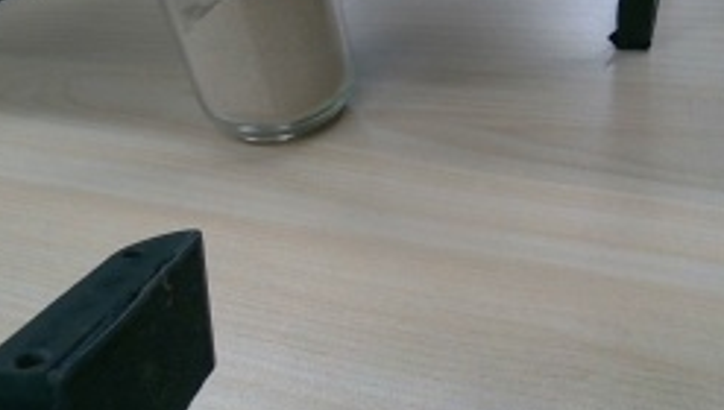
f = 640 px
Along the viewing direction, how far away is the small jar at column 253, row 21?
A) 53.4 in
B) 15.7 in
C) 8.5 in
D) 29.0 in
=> C
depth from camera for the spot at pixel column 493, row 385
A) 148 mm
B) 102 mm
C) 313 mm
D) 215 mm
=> A
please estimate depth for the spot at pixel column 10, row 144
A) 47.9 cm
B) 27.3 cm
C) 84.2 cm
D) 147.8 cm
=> B
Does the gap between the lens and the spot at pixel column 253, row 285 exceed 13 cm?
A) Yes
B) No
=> A
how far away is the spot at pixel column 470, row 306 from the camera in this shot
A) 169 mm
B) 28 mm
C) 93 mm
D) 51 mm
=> A
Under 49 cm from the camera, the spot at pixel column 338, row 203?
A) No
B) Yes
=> B
